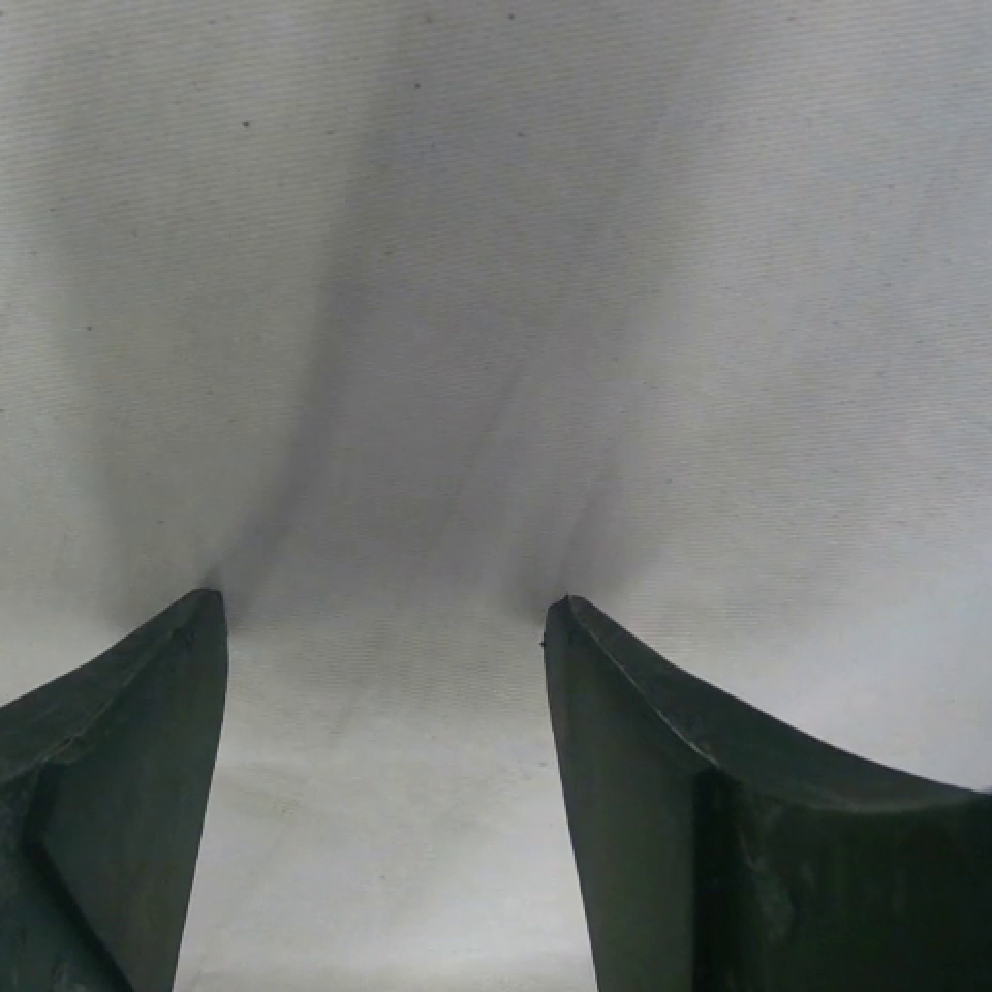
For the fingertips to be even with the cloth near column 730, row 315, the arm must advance 1.6 cm.
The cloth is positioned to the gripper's right.
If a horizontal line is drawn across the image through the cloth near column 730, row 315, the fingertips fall below it.
